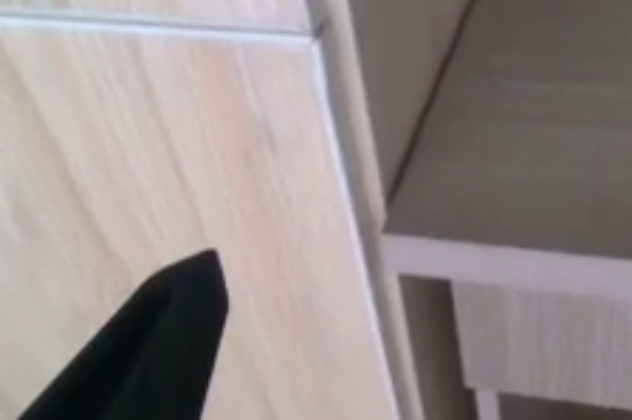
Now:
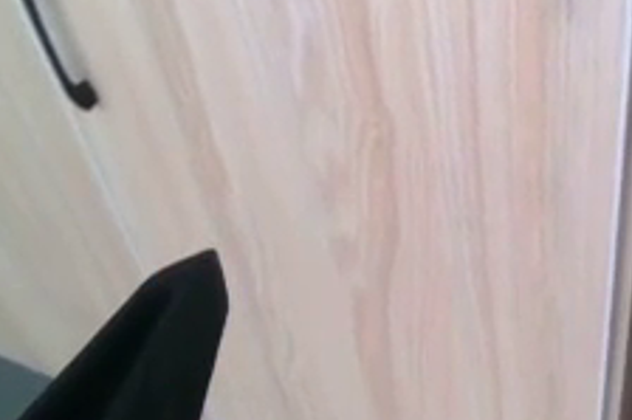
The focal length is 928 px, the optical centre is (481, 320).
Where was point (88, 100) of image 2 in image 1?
out of view
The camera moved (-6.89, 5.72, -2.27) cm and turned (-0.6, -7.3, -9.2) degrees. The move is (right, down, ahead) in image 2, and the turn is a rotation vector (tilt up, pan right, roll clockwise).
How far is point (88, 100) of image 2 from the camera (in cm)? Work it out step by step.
Same point in image 1: out of view, so can't triangulate
Estimated depth ≈ 62.8 cm
